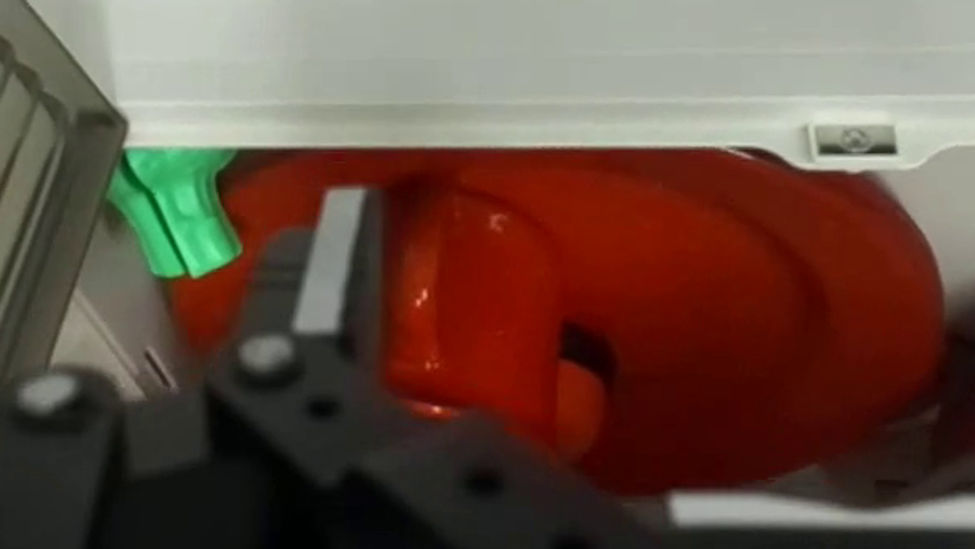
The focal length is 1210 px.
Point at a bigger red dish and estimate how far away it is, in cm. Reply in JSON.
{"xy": [756, 279], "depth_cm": 38.2}
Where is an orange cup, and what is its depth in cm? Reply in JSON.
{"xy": [480, 294], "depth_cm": 35.5}
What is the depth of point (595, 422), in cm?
41.9
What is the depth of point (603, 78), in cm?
29.4
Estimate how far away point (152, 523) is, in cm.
10.9
